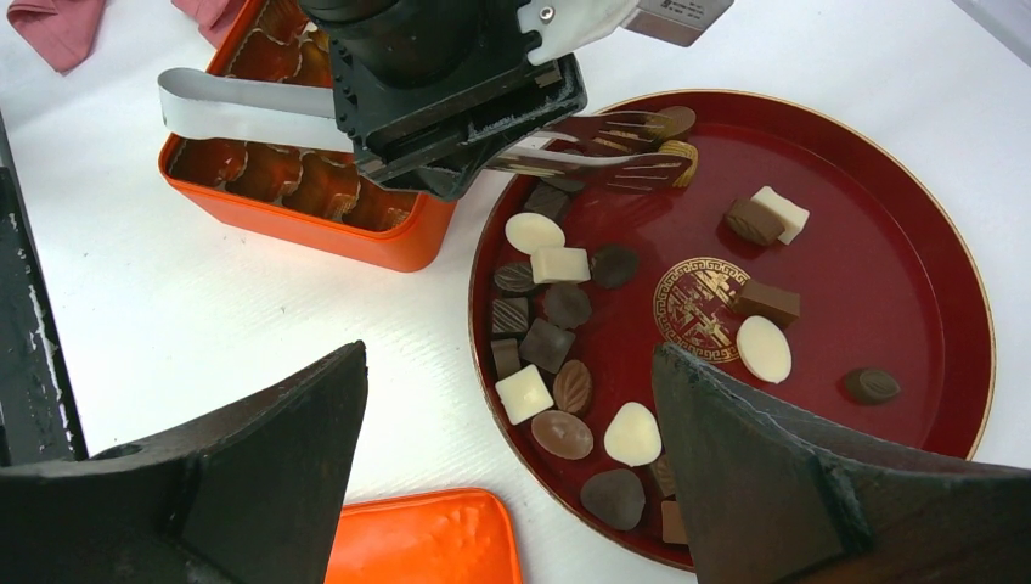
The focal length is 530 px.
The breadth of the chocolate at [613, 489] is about 3.2 cm.
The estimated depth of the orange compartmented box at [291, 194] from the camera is 34.5 cm.
